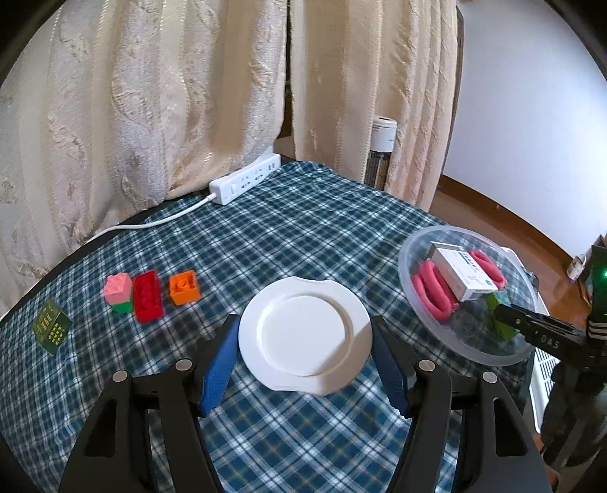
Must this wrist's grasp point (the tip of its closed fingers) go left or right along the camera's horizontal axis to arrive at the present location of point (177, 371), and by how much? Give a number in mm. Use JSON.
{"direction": "left", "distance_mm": 47}

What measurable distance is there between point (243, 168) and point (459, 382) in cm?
45.8

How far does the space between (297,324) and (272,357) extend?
20 mm

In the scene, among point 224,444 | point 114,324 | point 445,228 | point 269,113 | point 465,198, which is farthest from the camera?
point 465,198

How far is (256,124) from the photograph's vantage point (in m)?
0.352

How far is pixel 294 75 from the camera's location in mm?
430

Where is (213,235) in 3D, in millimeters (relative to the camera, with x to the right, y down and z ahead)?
(-139, -33, 339)

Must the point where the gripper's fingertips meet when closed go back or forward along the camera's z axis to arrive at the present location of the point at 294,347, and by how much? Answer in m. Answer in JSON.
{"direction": "back", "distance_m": 0.026}

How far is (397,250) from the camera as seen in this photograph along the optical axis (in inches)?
12.37

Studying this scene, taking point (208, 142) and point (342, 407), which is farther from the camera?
point (208, 142)

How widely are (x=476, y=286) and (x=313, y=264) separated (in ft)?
0.672

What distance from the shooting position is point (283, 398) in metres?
0.176

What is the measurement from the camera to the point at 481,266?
0.888 ft

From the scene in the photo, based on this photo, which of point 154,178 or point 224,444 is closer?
point 224,444

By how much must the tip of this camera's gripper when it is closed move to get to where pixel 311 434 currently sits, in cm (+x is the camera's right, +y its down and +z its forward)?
(0.6, 11.0, 2.0)

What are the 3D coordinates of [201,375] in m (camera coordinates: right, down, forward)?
(-0.037, 0.042, 0.071)

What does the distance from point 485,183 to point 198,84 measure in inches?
102.47

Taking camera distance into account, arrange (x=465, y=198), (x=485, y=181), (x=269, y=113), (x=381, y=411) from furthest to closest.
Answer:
(x=465, y=198)
(x=485, y=181)
(x=269, y=113)
(x=381, y=411)

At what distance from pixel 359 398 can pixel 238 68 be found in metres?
0.504

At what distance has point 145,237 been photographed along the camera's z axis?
1.104 feet

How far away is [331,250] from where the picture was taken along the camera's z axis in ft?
1.022

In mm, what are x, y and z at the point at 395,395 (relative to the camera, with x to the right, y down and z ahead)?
(35, 52, 73)

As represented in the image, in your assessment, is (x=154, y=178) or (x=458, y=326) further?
(x=154, y=178)

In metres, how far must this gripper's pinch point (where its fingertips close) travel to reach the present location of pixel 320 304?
0.020

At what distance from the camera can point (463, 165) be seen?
1909mm

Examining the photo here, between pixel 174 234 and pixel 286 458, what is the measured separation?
34.7 centimetres

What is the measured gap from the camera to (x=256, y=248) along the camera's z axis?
1.039 feet
